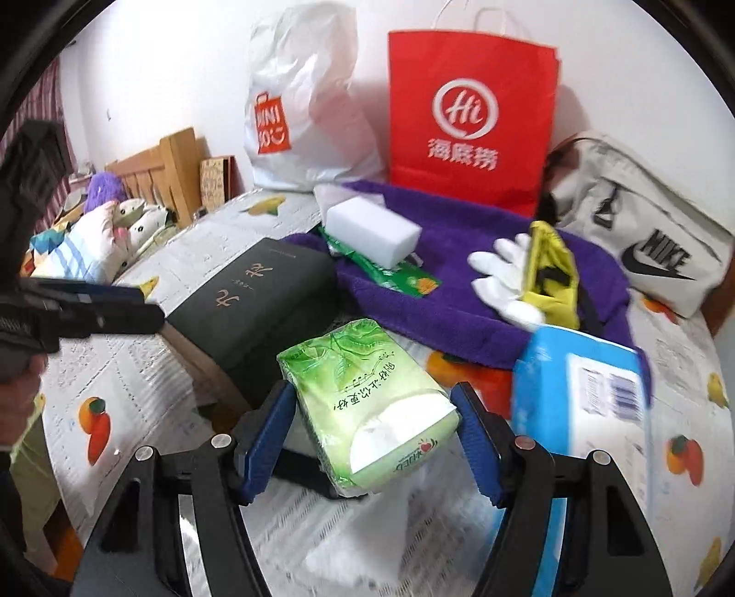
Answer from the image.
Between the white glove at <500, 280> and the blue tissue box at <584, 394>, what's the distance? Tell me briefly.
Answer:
Around 5.7 inches.
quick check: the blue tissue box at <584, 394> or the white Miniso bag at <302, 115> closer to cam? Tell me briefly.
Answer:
Going with the blue tissue box.
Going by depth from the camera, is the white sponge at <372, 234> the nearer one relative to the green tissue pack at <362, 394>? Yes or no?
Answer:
No.
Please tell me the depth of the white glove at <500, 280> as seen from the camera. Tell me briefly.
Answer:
Around 9.5 inches.
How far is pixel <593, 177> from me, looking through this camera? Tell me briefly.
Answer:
Roughly 10.2 inches from the viewpoint.
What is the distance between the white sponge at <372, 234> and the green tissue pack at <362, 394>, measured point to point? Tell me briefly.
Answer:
Best guess: 6.9 inches.
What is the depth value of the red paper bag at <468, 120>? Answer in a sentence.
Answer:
That's 11.5 inches.
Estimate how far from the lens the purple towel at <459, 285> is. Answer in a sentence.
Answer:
The camera is 10.4 inches from the purple towel at <459, 285>.
